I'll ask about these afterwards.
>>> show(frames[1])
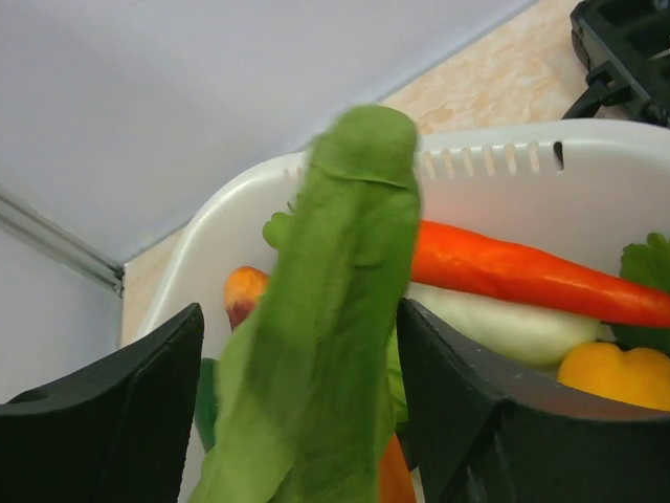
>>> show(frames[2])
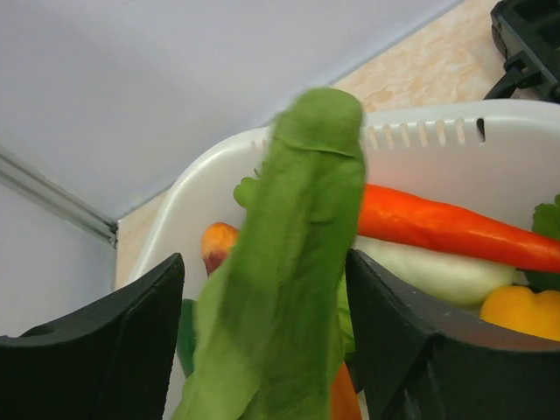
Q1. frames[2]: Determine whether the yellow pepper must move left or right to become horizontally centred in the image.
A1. Left.

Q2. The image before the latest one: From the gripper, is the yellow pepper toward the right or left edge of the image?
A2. Right.

